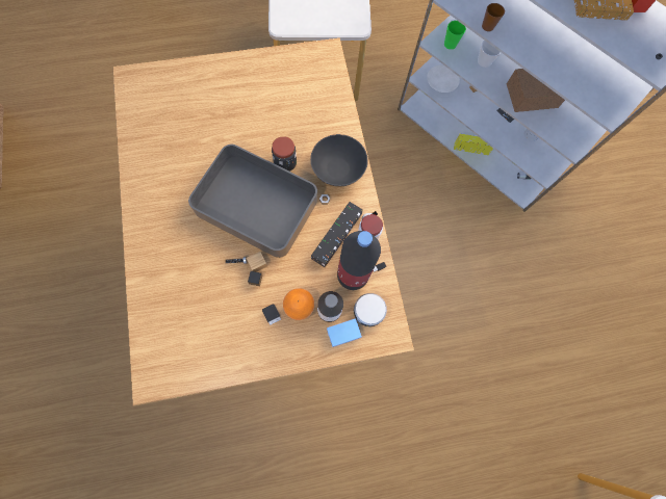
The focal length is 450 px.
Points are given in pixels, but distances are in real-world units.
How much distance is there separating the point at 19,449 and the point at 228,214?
143.2 cm

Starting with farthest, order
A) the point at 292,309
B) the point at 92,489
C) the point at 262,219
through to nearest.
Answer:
1. the point at 92,489
2. the point at 262,219
3. the point at 292,309

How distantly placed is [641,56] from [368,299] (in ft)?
3.663

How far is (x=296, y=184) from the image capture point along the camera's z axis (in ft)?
4.270

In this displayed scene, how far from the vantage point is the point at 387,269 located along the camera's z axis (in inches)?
49.11

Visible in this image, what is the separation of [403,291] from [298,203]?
0.948m

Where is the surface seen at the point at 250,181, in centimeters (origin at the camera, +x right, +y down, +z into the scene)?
(-23.8, -19.6, 130.7)

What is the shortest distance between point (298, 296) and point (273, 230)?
8.95 inches

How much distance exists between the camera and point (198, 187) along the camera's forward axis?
123.3 cm

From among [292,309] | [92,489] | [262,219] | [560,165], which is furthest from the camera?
[560,165]

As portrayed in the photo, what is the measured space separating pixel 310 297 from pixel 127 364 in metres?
1.192

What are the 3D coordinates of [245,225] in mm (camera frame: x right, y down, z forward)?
(-245, -68, 1267)

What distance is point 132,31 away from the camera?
2449 millimetres

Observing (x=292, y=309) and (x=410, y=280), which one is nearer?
(x=292, y=309)

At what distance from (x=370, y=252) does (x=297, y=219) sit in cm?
36.2

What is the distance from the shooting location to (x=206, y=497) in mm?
1798

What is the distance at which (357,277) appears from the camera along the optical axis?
42.64 inches

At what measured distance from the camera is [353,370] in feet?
6.446

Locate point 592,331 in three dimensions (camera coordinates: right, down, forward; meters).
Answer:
(1.177, 0.370, 2.057)

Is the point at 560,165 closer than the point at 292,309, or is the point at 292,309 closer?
the point at 292,309

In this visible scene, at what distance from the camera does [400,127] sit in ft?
7.662

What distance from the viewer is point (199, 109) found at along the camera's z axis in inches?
54.12
